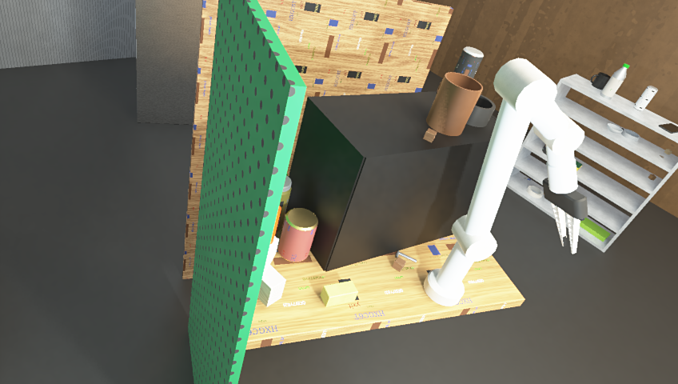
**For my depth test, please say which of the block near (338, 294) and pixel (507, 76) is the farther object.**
block near (338, 294)

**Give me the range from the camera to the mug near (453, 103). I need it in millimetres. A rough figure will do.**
986

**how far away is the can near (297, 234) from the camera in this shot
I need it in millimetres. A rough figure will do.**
1000

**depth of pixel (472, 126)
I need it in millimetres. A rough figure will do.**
1102

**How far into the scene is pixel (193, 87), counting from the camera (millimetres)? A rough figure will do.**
2513

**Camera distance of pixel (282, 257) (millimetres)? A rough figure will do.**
1055

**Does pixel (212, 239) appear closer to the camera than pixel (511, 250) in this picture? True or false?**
true

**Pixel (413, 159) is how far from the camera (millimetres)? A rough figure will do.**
951

